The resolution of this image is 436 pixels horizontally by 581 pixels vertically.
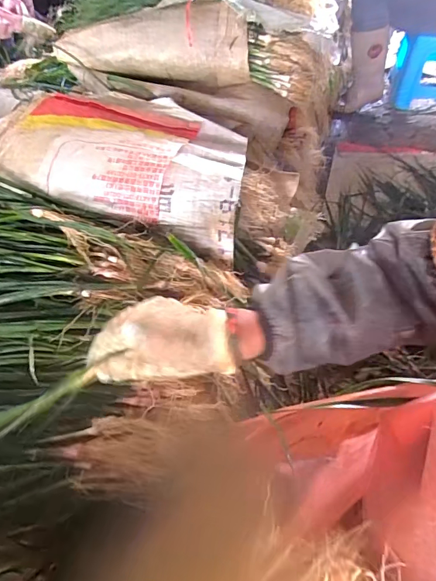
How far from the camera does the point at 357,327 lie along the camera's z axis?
34.5 centimetres

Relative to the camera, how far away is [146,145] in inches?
24.82

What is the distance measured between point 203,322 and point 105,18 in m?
0.949

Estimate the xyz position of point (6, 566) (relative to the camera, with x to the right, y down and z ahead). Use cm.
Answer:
(-20.2, 26.1, 42.6)

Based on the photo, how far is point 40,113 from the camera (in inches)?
27.51

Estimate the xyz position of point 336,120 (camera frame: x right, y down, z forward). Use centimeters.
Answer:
(47.3, -67.9, 157.0)

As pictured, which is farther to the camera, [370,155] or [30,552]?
[370,155]

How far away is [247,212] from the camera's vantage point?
689mm

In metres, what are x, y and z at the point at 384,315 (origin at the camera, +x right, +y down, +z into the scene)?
(0.137, 0.019, 0.345)

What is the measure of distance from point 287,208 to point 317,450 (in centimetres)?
47.6

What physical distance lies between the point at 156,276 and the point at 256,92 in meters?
0.561

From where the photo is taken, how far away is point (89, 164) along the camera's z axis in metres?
0.613

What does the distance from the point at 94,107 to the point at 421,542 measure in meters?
0.742

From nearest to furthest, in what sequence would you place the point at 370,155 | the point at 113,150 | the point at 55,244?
the point at 55,244 → the point at 113,150 → the point at 370,155

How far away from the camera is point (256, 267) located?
2.288ft

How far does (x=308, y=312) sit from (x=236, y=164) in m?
0.359

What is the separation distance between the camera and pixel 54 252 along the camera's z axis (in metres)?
0.549

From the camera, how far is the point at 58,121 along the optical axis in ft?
2.229

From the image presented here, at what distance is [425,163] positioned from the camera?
1411 mm

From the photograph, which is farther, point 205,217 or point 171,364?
point 205,217

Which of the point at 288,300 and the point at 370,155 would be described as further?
the point at 370,155

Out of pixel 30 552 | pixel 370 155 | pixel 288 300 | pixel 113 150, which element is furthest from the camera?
pixel 370 155

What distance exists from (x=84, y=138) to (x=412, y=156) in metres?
1.239
